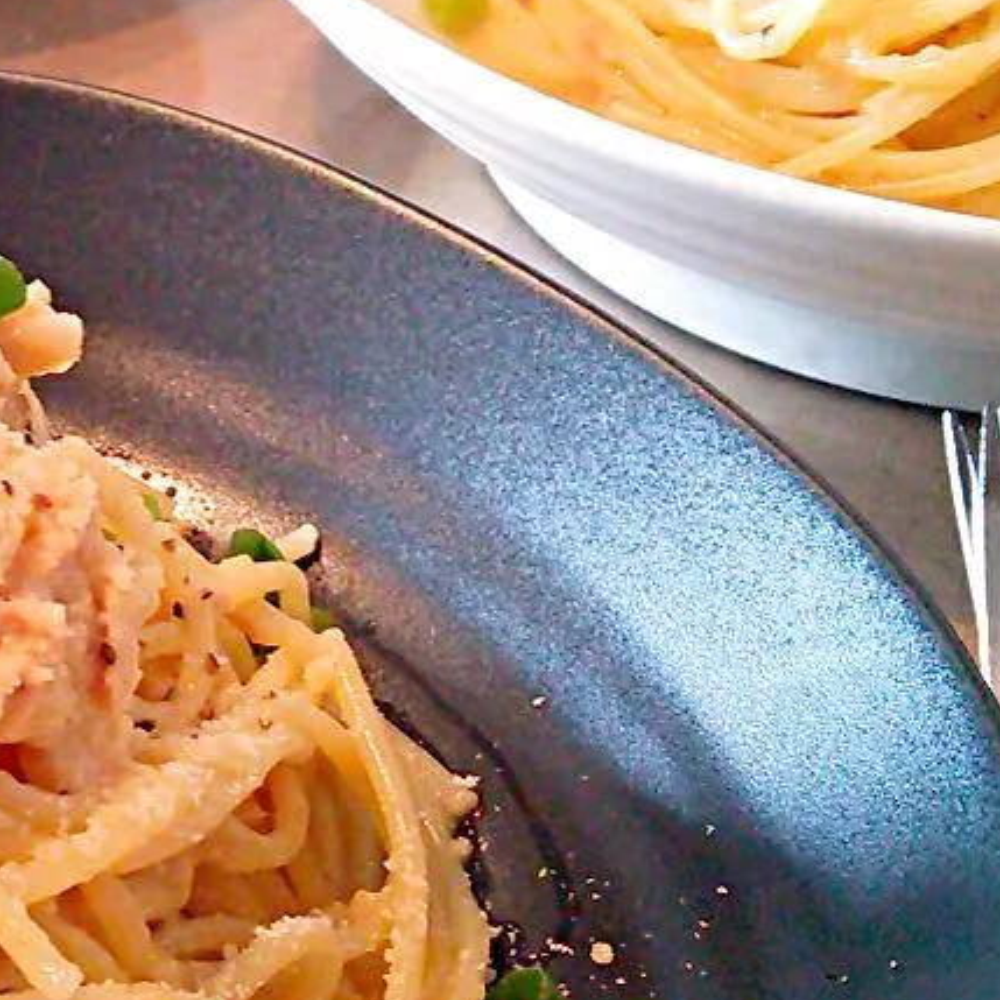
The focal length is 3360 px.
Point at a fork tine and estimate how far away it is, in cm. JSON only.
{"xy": [973, 518], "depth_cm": 45.8}
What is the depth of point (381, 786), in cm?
58.1
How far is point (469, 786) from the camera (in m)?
0.58
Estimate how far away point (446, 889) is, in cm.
57.5
